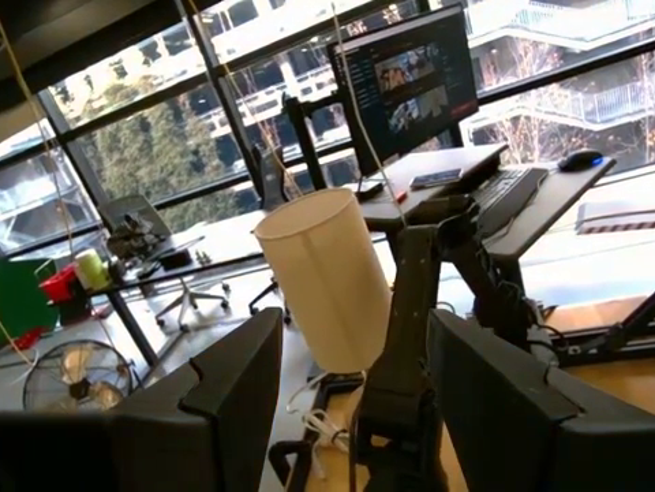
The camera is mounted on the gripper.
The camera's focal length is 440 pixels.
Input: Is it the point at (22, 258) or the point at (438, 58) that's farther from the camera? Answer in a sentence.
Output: That's the point at (22, 258).
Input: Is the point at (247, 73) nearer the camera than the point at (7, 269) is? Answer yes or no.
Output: yes
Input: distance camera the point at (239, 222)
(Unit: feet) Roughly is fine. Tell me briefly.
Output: Depth: 9 ft.
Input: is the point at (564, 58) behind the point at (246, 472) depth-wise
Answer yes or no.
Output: yes
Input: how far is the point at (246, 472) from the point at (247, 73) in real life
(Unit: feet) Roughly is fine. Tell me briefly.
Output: roughly 12 ft
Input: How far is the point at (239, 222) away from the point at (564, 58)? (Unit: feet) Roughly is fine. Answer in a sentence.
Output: It comes to 8 ft.
